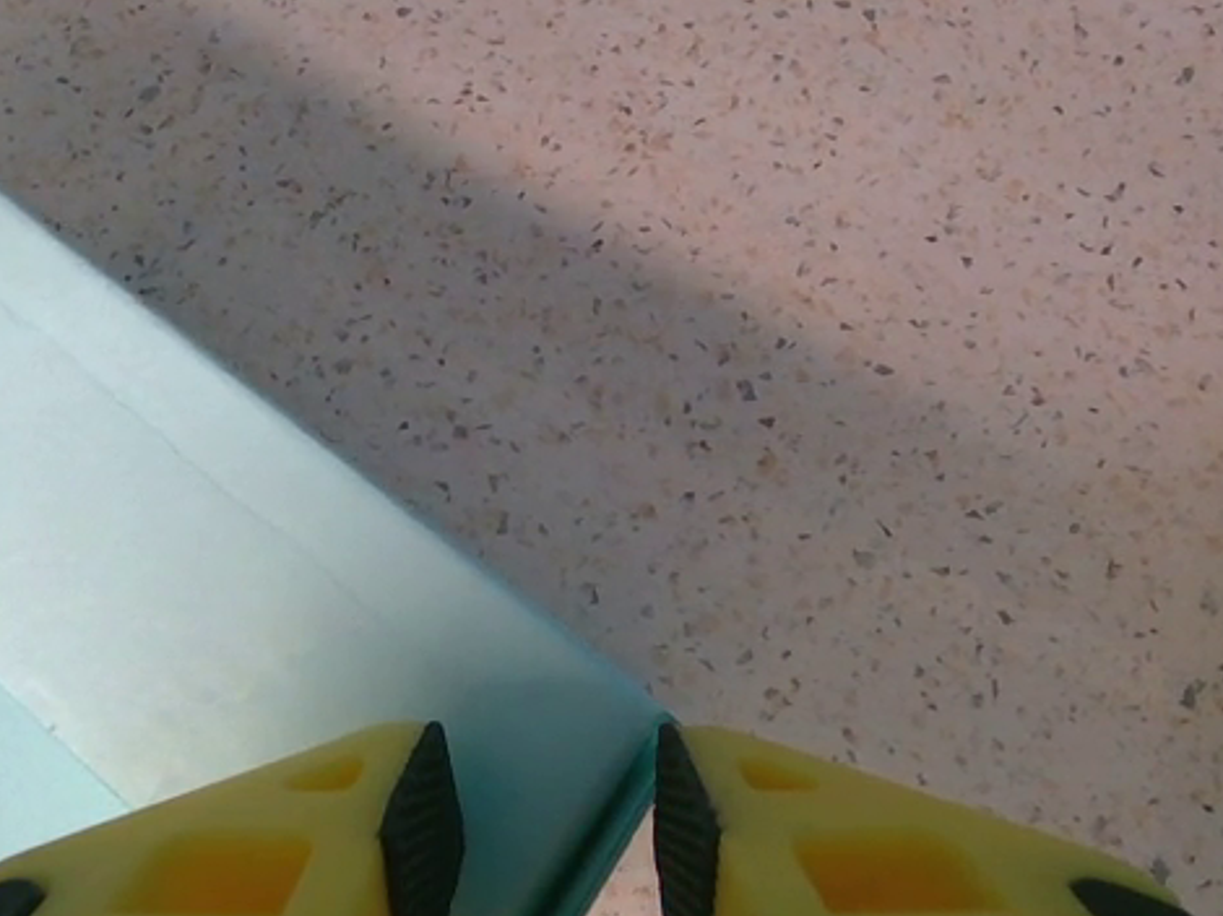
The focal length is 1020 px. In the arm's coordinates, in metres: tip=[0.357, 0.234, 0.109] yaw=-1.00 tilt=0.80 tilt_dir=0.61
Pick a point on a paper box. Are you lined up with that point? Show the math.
Paper box: pixel (87, 516)
Going straight down, the gripper lands at: (547, 776)
Error right in the picture ≈ -0.048 m
Error up in the picture ≈ 0.026 m
Picture right, in the arm's axes = (cos(yaw), sin(yaw)) = (cos(-1.00), sin(-1.00)) = (0.540, -0.841)
Picture up, in the arm's axes = (-sin(yaw), cos(yaw)) = (0.841, 0.540)
Move = error right × picture right + error up × picture up = -0.048 × (0.540, -0.841) + 0.026 × (0.841, 0.540) = (-0.004, 0.054) m
New position = tip + move = (0.357, 0.234) + (-0.004, 0.054) = (0.353, 0.288) m
Length of the move = √((-0.004)² + 0.054²) = 0.054 m
Lined up (within 0.02 m)? 0.054 ≥ 0.02, so no
